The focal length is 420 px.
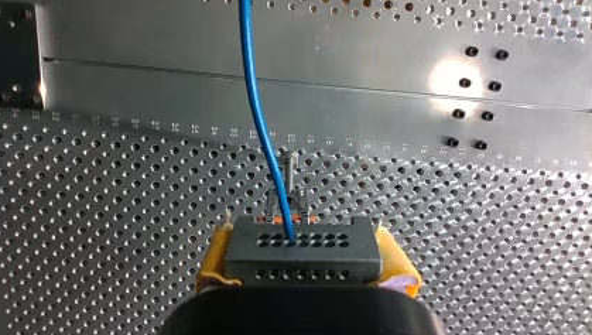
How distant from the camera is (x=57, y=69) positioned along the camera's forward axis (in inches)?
16.58

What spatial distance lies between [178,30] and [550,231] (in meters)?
0.45

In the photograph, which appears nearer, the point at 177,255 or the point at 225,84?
the point at 225,84

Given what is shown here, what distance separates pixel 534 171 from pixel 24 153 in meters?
0.54

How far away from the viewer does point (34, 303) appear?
0.49 metres

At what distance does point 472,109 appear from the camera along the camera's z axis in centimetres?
43.5

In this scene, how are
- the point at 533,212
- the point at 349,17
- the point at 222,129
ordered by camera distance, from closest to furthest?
the point at 349,17
the point at 222,129
the point at 533,212

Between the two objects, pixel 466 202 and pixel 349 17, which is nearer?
pixel 349 17

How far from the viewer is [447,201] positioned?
46.2cm

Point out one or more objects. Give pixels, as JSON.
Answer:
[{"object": "thin post", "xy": [288, 180]}]

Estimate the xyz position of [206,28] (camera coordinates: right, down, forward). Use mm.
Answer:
(-85, -132, 412)

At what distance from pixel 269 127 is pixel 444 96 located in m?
0.18

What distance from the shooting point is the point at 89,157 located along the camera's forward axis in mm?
445

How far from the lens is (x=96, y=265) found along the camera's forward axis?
47.9 centimetres

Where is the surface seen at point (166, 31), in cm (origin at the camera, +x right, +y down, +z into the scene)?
(-12.4, -12.9, 41.2)

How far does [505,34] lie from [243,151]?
28.1 centimetres

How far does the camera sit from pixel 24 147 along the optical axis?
1.448 ft

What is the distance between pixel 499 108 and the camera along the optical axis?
43.5 cm
